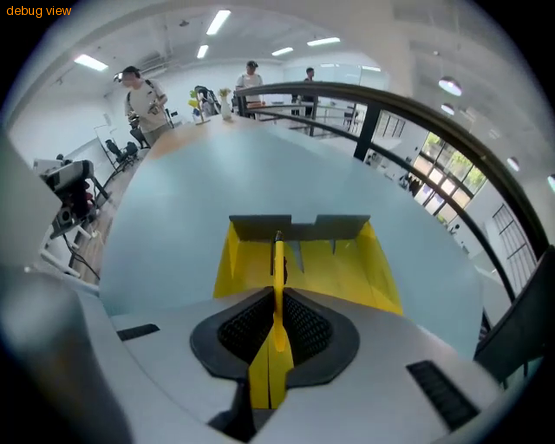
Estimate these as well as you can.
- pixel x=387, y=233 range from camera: 21.0cm
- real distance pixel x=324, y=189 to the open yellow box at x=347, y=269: 18.8cm
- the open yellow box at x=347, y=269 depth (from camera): 16.3cm
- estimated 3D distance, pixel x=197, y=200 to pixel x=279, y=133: 52.3cm
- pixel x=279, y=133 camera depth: 56.3cm
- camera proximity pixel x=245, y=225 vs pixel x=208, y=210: pixel x=245, y=225
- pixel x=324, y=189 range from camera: 28.5cm
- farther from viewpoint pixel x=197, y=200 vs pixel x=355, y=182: pixel x=355, y=182
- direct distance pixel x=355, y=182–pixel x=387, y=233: 16.4cm
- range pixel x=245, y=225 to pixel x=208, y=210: 12.9cm
